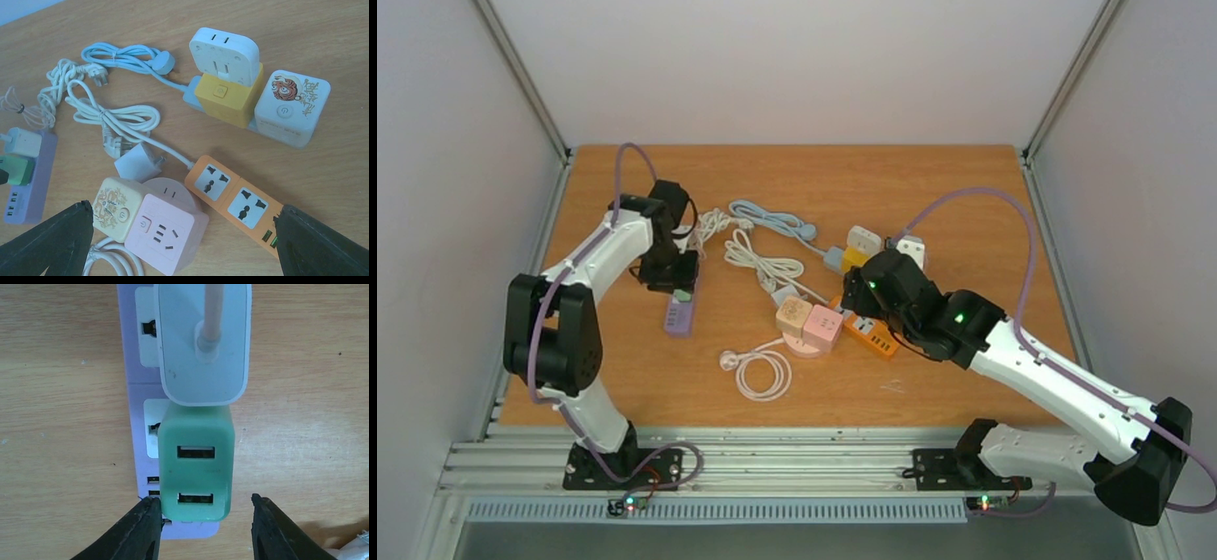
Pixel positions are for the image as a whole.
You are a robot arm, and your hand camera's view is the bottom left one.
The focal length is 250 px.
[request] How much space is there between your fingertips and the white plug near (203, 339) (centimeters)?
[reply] 6.2
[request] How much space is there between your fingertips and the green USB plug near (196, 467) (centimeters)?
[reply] 1.9
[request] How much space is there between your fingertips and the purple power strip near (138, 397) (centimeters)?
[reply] 6.3
